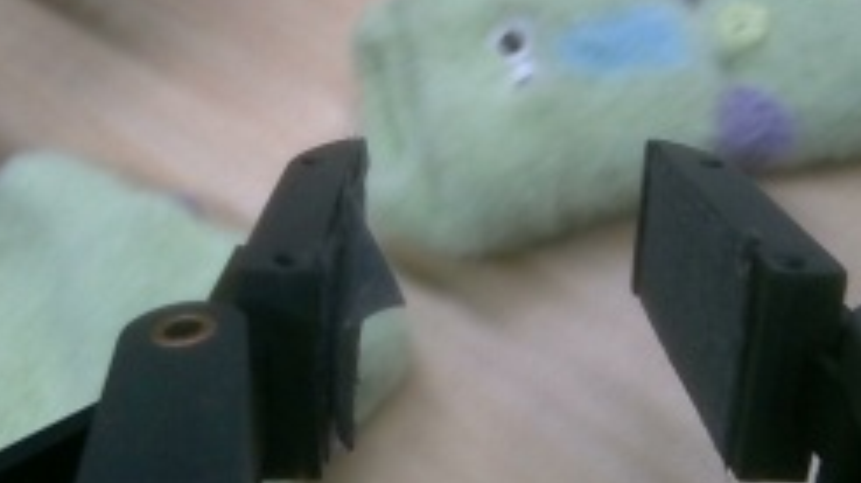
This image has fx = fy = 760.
Is it wrong to say the green plush toy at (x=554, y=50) isn't to the left of the purple bobble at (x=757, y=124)? Answer: Yes
If the two objects switched spots, which would shift left in the camera's view, the green plush toy or the purple bobble? Answer: The purple bobble
Calling sorted(objects, key=lambda o: o.y) on pixel coordinates with y pointing down, which is last, the green plush toy or the purple bobble? Answer: The purple bobble
